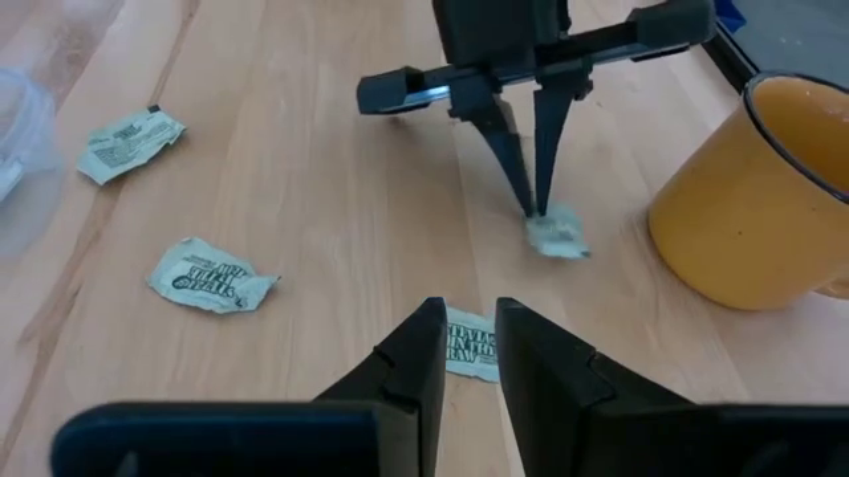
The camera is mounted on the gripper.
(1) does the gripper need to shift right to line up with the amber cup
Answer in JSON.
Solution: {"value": true}
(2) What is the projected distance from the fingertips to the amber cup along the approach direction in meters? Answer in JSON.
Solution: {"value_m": 0.106}
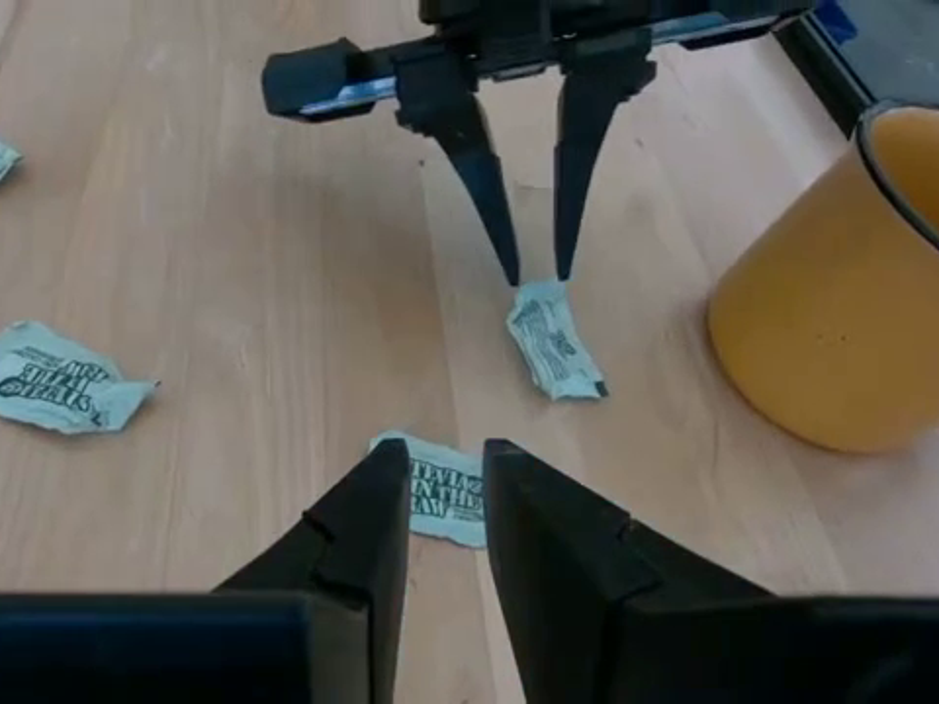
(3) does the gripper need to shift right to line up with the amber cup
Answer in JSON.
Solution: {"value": true}
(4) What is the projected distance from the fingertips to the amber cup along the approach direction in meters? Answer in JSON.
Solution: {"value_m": 0.106}
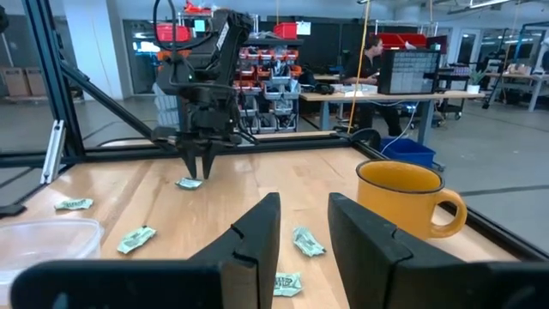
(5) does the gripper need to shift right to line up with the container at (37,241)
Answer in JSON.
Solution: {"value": false}
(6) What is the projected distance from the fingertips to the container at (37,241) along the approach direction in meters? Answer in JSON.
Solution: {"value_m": 0.210}
